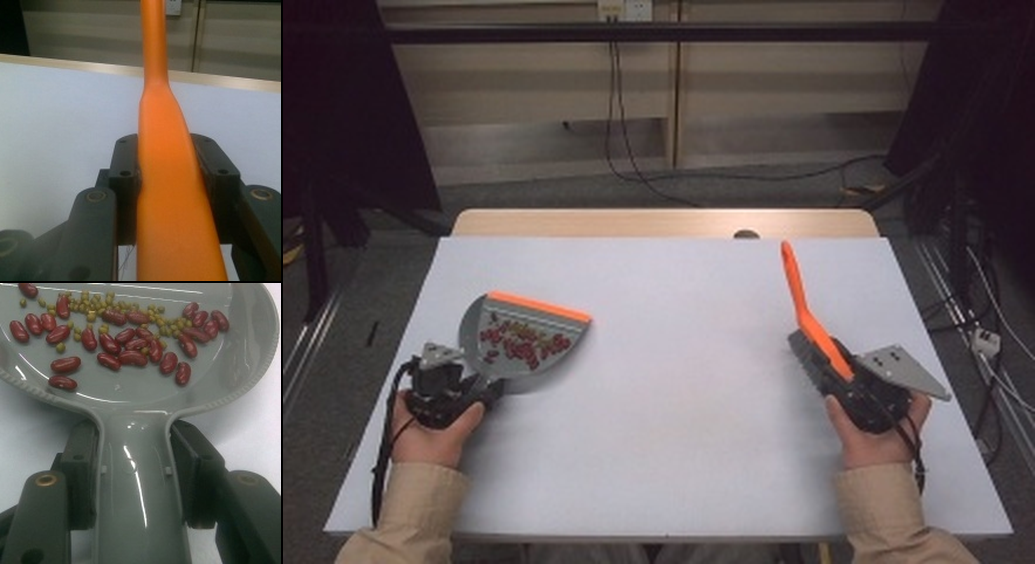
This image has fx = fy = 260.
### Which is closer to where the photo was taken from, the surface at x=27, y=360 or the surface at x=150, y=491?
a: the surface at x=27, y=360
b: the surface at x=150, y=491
b

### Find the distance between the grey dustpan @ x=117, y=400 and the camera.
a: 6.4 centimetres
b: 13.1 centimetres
b

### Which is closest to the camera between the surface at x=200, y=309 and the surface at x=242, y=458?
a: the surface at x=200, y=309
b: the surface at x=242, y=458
b

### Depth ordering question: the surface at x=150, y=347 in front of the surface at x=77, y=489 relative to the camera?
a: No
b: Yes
a

